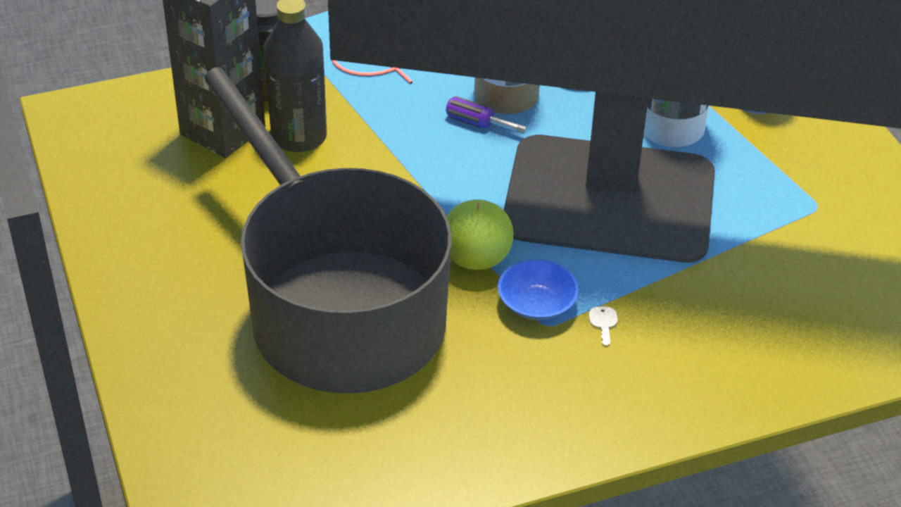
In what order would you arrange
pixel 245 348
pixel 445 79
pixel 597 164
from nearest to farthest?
pixel 245 348 < pixel 597 164 < pixel 445 79

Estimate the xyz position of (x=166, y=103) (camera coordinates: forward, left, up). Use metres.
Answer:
(1.857, 0.327, 0.173)

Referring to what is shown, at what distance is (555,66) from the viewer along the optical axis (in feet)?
5.362

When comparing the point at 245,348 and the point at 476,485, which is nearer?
the point at 476,485

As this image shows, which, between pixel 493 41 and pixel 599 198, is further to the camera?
pixel 599 198

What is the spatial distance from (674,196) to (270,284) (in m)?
0.446

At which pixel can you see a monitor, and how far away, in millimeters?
[628,70], 1622 millimeters

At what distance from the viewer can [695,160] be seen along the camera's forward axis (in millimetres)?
1785

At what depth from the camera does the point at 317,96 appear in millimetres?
1760

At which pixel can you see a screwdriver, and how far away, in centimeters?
[477,115], 181.9 centimeters

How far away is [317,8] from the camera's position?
10.635 ft

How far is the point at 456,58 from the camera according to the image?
5.408 feet

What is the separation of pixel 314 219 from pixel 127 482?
33.7 centimetres

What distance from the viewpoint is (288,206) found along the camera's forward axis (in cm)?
160.8

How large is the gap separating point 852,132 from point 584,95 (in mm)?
309

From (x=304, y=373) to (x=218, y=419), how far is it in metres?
0.091

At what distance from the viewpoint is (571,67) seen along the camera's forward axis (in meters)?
1.631

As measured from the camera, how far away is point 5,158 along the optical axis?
1.063 metres

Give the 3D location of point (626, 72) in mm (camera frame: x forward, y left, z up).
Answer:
(1625, -177, 182)
